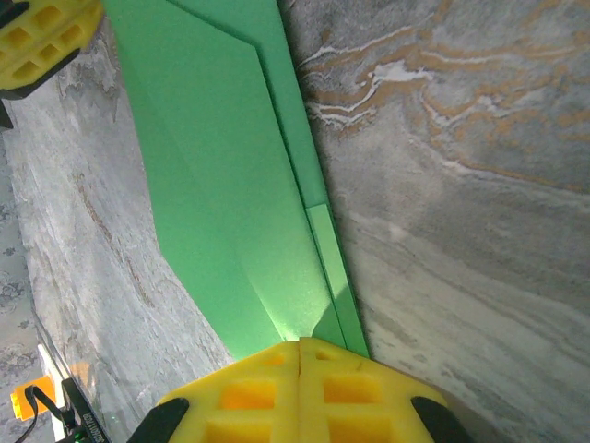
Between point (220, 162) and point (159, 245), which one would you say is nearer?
point (220, 162)

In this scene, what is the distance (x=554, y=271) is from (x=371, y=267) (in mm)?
33

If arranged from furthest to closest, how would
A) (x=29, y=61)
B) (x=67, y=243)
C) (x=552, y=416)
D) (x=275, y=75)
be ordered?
(x=67, y=243) > (x=29, y=61) > (x=275, y=75) > (x=552, y=416)

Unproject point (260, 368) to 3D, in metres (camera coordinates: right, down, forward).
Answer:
(-0.008, 0.031, 0.075)

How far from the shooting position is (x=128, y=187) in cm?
16.8

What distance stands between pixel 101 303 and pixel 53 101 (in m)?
0.140

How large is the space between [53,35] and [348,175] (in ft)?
0.456

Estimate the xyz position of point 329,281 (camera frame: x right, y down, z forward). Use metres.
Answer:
(0.008, 0.014, 0.084)

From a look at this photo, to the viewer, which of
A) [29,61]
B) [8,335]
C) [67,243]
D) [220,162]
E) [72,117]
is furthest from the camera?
[8,335]

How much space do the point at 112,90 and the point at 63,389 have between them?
0.369 m

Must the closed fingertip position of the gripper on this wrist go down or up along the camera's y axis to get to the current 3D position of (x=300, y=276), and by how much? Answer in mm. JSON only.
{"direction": "up", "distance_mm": 22}

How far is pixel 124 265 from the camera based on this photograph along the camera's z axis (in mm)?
192

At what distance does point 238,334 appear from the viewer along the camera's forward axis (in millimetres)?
118

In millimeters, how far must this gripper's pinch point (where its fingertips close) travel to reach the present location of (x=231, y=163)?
56

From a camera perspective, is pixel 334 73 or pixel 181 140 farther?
pixel 181 140

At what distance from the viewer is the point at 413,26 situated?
6.1 cm

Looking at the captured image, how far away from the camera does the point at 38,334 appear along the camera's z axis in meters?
0.542

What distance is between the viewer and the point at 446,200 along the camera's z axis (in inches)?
2.46

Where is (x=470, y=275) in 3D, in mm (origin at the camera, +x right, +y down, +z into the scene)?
(30, 9, 62)

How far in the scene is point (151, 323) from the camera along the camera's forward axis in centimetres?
17.9

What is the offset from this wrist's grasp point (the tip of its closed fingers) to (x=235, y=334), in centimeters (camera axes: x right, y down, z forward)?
(-2.1, 0.2, 2.6)

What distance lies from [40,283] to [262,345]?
447 millimetres

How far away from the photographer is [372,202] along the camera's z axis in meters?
0.073

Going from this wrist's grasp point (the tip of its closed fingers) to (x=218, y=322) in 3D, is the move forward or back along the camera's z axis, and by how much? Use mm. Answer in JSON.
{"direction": "forward", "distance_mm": 32}

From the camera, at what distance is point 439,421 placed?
5.6 centimetres

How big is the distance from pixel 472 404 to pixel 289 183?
59mm
